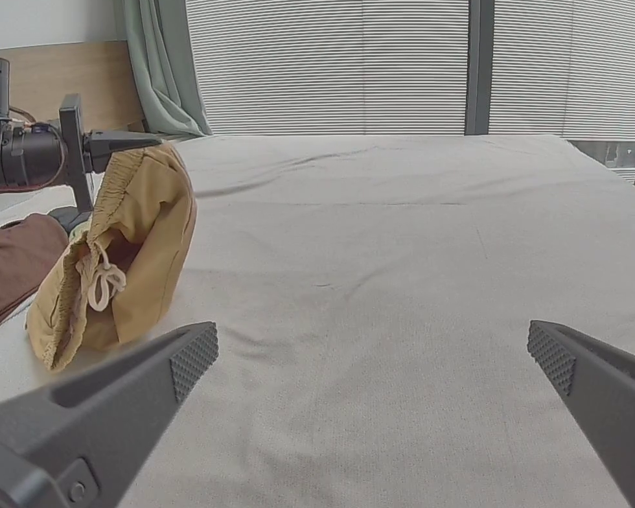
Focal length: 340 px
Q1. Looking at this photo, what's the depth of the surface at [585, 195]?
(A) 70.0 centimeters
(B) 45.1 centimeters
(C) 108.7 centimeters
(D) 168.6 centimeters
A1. (A)

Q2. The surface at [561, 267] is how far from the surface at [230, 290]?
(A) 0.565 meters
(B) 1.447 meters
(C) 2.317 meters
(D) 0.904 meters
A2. (A)

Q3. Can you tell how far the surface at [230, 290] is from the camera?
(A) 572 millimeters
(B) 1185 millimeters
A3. (A)

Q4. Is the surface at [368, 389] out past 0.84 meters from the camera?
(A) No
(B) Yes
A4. (A)

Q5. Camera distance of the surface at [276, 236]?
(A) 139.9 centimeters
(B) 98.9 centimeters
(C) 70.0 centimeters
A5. (C)

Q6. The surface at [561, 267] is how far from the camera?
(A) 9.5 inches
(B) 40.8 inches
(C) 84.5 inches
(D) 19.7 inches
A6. (D)

